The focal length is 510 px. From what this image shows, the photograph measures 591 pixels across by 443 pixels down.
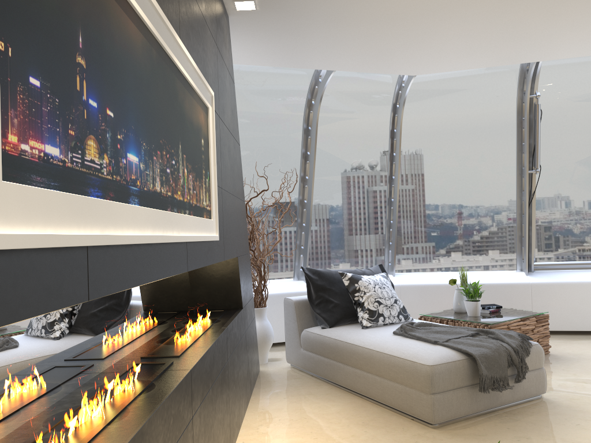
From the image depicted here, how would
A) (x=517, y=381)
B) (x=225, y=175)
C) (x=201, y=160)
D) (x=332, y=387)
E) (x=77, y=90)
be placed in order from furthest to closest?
(x=332, y=387)
(x=517, y=381)
(x=225, y=175)
(x=201, y=160)
(x=77, y=90)

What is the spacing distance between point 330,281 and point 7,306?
4140 mm

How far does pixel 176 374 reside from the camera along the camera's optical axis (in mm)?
2025

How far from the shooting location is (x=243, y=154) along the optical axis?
603 centimetres

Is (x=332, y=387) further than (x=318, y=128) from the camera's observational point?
No

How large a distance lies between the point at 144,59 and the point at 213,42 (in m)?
1.47

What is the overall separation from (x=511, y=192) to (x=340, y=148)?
222 centimetres

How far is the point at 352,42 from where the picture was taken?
4297 mm

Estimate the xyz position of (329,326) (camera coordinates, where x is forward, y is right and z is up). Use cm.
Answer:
(466, 31, -96)

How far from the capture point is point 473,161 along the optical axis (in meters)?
6.43

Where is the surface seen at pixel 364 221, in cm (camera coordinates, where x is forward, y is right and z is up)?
(676, 91, 0)

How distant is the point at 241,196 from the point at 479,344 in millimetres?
2084

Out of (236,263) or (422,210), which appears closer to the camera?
(236,263)

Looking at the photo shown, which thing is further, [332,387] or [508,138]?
[508,138]

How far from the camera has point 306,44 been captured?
4299 millimetres

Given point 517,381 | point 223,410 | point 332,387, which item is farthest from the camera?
point 332,387

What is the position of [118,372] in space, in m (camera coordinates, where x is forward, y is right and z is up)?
(1.73, -0.60, -0.51)

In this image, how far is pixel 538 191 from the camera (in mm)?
6356

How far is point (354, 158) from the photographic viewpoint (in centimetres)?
648

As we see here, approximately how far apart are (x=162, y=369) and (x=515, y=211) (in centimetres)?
556

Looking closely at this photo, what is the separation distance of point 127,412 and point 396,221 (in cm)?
532

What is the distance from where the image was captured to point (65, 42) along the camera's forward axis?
1060 mm

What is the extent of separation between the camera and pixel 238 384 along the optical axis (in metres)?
3.47
